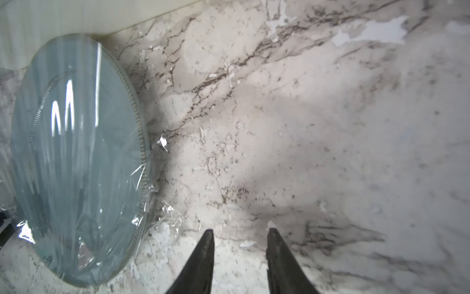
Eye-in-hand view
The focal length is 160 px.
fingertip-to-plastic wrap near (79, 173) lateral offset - 6 in to the left
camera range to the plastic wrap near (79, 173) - 7 in
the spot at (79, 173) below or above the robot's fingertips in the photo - above
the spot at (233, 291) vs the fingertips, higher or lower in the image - lower
